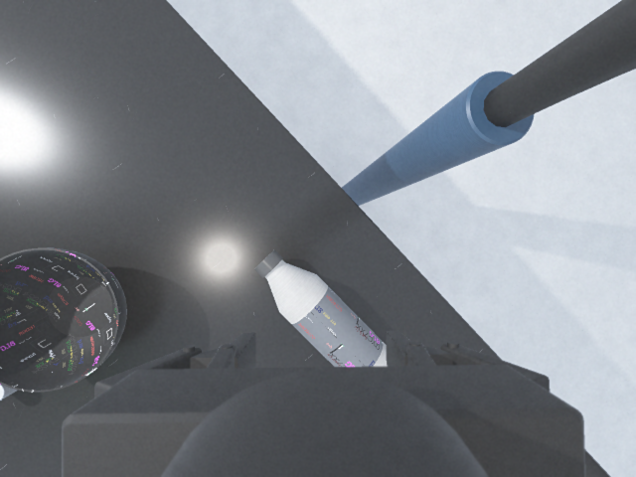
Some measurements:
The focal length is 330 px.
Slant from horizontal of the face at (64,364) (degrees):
57
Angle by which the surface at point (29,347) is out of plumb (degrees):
36
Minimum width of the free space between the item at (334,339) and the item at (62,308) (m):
0.13
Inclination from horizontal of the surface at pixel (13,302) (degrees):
55
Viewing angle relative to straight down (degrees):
7
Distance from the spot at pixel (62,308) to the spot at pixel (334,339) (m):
0.29
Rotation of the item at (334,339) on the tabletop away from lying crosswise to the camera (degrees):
46
